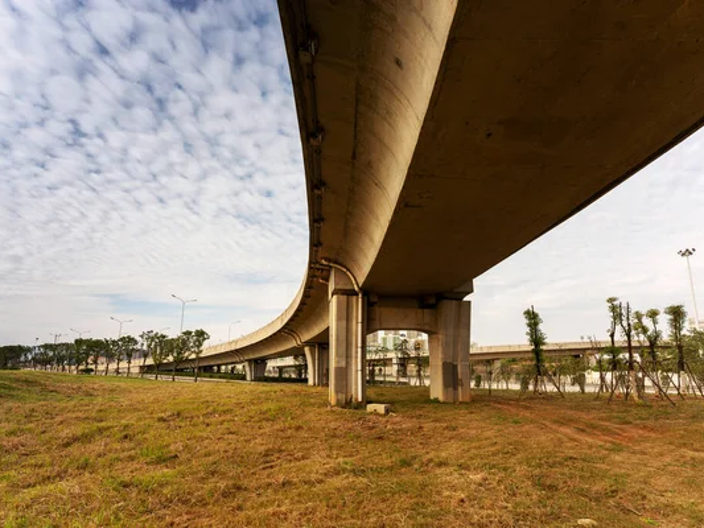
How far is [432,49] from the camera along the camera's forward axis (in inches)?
256

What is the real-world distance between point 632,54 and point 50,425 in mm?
18458

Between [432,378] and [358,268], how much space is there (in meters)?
8.81

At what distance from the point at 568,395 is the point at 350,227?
1020 inches

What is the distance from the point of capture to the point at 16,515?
276 inches

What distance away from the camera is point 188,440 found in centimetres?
1291

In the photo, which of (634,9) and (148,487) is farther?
(148,487)

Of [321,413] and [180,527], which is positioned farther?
[321,413]

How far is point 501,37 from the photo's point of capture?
583cm

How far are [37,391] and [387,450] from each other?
976 inches

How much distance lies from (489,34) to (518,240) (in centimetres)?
969

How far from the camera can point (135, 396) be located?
90.4ft

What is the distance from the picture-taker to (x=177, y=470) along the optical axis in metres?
9.61

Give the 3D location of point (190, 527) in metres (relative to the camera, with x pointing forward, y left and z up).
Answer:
(6.59, 2.34, -3.84)

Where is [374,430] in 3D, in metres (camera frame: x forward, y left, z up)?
(15.20, -0.76, -5.64)

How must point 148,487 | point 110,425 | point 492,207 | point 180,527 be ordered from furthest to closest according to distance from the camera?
1. point 110,425
2. point 492,207
3. point 148,487
4. point 180,527

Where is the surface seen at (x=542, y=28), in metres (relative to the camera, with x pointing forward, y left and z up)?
(5.69, -2.42, 2.99)

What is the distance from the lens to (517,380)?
63.7 meters

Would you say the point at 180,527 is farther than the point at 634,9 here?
Yes

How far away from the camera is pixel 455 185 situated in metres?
10.3

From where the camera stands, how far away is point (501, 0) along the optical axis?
5.22 meters

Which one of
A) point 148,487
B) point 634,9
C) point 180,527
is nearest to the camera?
point 634,9

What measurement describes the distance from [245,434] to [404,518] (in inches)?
326
